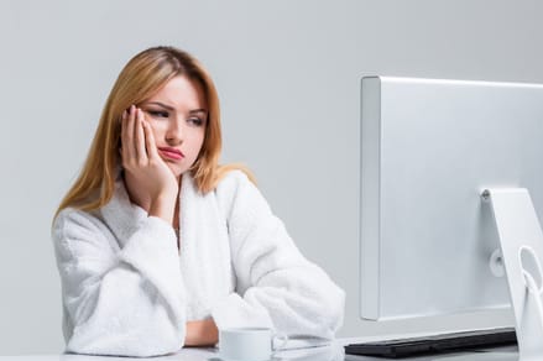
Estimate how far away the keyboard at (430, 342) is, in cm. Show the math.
Edge pixels: (348, 353), (516, 335)
Physical span ≈ 25.9 cm
Apparent span = sqrt((516 - 348)^2 + (353 - 335)^2) = 169 px
Focal length ≈ 1970 px
Distance = focal length * physical span / apparent span = 1970 * 25.9 / 169 = 301.9 cm
